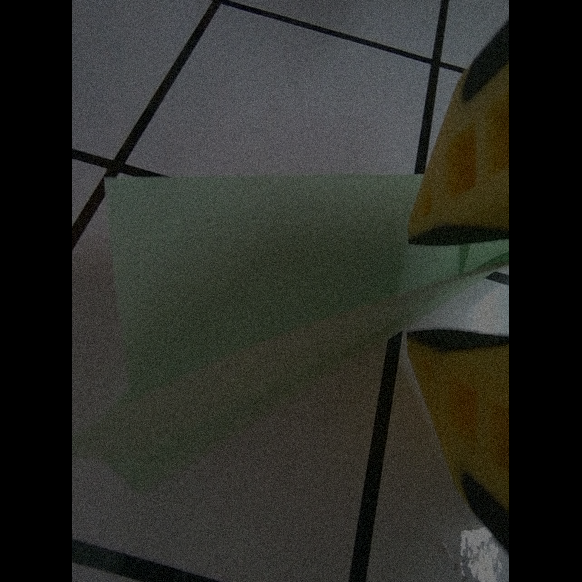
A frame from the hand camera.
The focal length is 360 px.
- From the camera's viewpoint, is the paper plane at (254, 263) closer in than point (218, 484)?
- No.
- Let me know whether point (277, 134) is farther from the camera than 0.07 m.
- Yes.
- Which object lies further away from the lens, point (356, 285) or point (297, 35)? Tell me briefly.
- The more distant is point (297, 35).
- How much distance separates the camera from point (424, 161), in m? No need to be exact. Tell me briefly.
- 0.13 m or so.
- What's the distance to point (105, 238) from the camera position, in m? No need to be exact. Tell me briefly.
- About 0.11 m.
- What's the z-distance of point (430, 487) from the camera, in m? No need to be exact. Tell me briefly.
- Roughly 0.09 m from the viewpoint.
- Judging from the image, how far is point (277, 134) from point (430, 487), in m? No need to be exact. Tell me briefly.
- Straight line: 0.12 m.
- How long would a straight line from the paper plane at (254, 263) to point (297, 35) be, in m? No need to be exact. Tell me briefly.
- It's about 0.11 m.
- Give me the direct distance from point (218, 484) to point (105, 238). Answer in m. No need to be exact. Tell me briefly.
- About 0.08 m apart.
